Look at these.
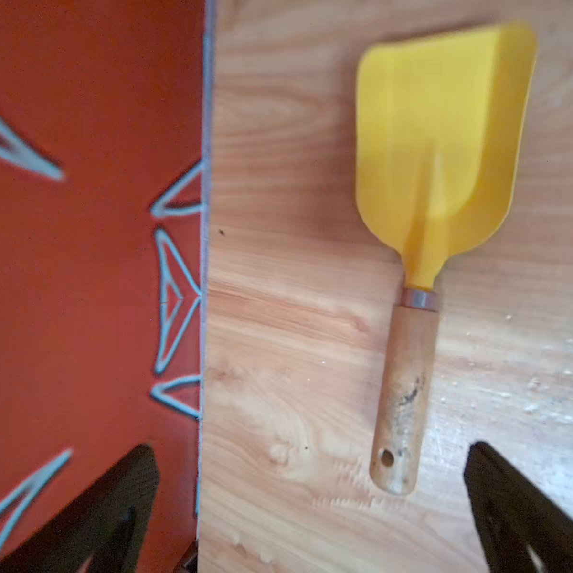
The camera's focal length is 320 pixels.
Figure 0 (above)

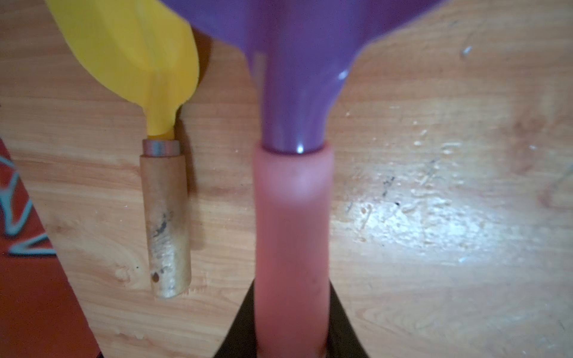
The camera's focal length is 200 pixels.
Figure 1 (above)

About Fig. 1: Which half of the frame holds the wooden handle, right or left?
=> left
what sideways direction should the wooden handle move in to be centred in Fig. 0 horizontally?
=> left
